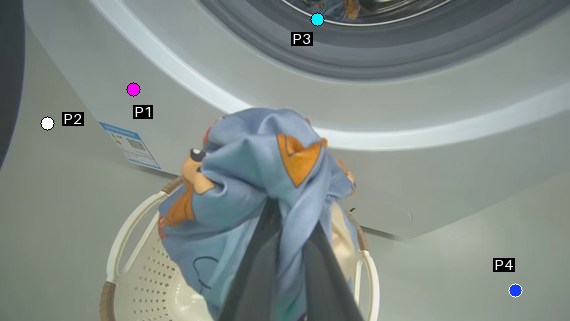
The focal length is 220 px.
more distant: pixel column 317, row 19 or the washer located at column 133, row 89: the washer located at column 133, row 89
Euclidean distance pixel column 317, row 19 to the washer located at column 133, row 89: 225mm
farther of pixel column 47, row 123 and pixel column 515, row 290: pixel column 515, row 290
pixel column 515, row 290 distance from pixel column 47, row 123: 1175mm
